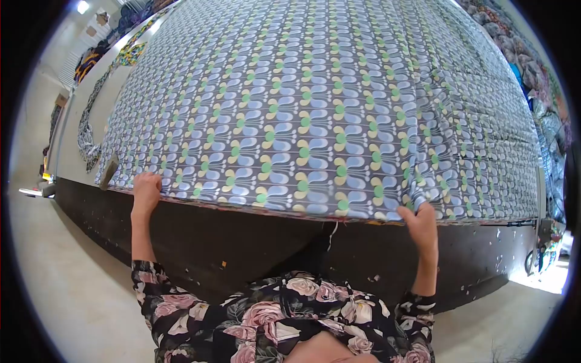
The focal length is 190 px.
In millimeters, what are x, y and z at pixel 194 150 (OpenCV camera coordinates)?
(-255, -98, 421)

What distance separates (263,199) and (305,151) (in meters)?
0.132

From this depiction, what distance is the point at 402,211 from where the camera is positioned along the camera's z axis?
0.327m

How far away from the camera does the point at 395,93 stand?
38.2 cm

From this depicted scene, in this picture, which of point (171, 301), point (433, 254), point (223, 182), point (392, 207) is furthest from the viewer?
point (223, 182)

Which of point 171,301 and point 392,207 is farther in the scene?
point 392,207

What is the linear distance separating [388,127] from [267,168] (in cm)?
29.6

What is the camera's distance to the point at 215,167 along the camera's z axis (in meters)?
0.403

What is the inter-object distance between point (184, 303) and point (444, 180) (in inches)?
23.61

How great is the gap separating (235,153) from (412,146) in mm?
397

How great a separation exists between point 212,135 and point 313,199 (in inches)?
11.60

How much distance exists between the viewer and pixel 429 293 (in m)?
0.265

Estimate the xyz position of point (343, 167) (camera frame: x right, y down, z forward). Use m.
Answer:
(0.102, -0.045, 0.373)

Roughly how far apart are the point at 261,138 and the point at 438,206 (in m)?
0.441

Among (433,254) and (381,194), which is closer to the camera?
(433,254)

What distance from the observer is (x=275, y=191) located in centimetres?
37.1

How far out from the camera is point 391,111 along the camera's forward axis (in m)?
0.384

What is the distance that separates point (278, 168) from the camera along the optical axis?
0.385 meters

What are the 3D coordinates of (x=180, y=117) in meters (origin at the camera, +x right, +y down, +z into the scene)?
(-0.333, -0.209, 0.441)

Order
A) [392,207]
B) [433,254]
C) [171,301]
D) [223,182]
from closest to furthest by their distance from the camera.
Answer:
[171,301], [433,254], [392,207], [223,182]

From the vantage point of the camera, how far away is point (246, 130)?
41.1 cm

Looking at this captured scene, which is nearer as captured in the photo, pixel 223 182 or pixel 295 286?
pixel 295 286

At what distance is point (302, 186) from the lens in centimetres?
37.2
